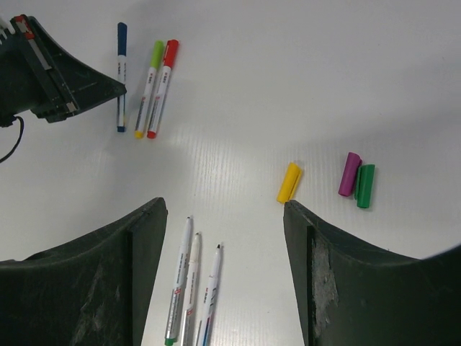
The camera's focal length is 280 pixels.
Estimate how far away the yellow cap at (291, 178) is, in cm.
28.7
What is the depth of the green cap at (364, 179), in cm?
26.0
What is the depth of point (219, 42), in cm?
36.6
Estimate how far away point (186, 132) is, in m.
0.348
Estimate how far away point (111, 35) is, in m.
0.436
